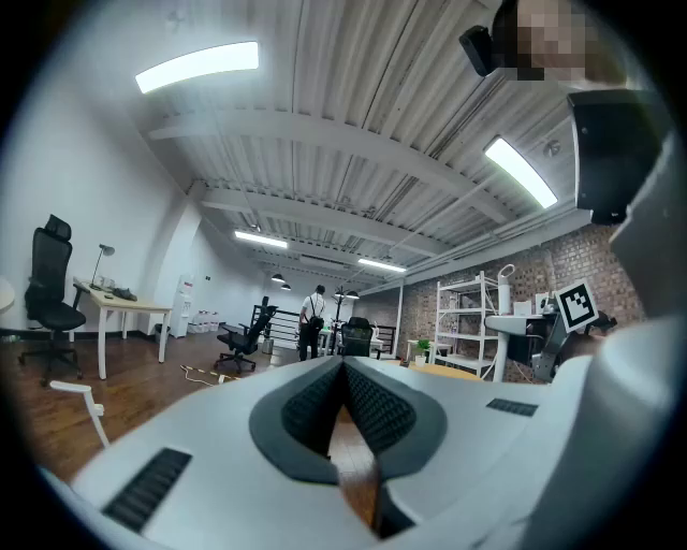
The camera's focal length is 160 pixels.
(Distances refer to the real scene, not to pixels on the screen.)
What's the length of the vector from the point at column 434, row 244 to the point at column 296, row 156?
Somewhere around 5.53m.
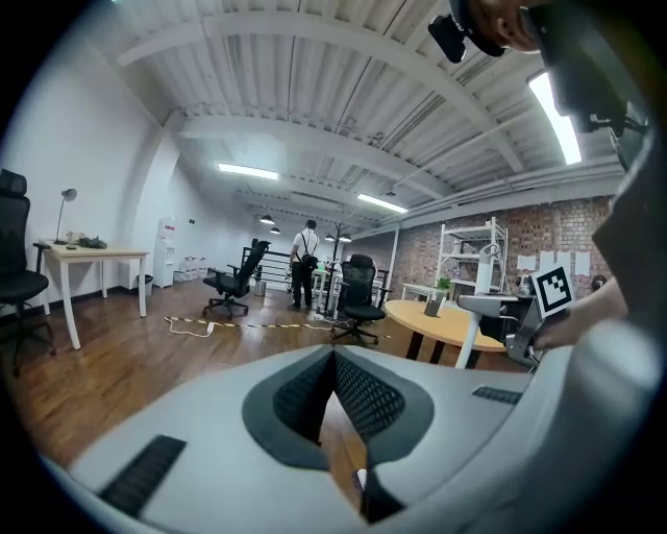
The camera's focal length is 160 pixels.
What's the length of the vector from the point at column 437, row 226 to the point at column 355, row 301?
Somewhere around 5.38m.
